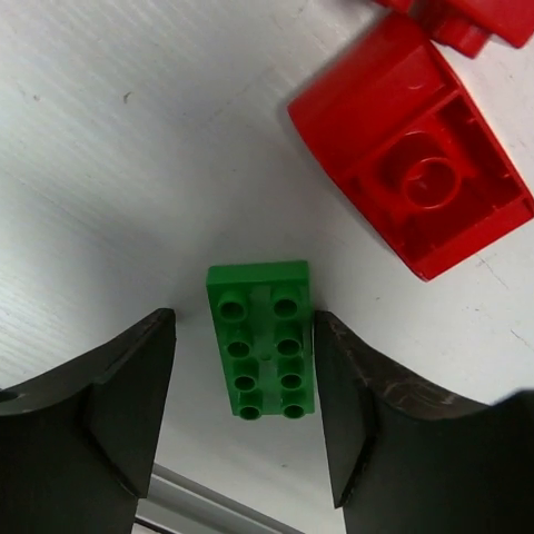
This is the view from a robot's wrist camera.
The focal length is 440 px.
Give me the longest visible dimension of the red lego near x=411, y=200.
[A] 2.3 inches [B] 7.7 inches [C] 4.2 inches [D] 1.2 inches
A
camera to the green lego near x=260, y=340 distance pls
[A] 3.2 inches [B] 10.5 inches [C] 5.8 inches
C
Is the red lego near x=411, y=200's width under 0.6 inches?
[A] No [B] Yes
A
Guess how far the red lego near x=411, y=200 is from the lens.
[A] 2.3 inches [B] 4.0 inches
B
